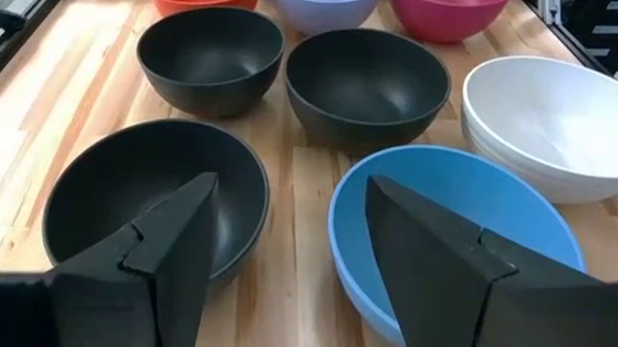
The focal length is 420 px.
If the white bowl located at (559, 121) gets towed away from the middle of the image, which side goes last, left or right? left
The black bowl located at (212, 49) would vanish from the frame earliest under a pan in which direction, left or right? right
